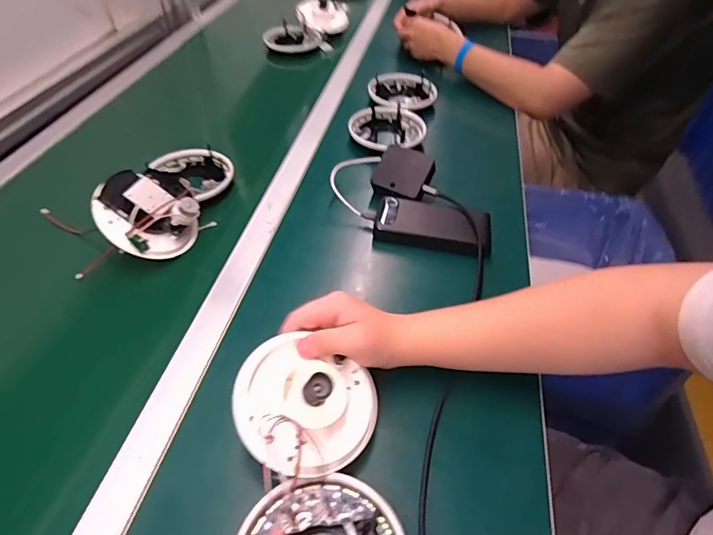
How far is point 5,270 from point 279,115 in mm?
1029

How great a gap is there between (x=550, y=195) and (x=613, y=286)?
665 millimetres

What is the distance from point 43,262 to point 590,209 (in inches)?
47.38

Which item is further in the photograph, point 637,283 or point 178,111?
point 178,111

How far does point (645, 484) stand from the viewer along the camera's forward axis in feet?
1.724

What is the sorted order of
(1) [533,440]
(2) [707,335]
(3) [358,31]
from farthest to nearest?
1. (3) [358,31]
2. (1) [533,440]
3. (2) [707,335]

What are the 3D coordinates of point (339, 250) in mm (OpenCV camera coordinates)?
(-24, -24, 627)

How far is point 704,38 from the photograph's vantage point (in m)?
0.815

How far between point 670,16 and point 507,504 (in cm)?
85.4

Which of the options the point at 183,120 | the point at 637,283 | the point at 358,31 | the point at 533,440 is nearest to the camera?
the point at 637,283

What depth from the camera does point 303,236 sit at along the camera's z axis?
0.650 m

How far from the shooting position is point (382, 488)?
39.9cm

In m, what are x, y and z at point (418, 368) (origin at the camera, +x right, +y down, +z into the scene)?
(0.062, 0.102, 0.457)

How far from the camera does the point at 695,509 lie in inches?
18.83

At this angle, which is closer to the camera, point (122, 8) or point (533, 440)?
point (533, 440)

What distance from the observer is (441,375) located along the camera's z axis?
0.456m

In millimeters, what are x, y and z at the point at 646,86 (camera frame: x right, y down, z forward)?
(549, -343, 856)

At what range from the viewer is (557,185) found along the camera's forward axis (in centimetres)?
105.3

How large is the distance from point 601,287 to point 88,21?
3.910 feet

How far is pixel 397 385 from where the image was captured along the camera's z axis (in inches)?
17.71

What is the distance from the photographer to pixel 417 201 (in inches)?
25.38

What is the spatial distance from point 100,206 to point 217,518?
381 millimetres
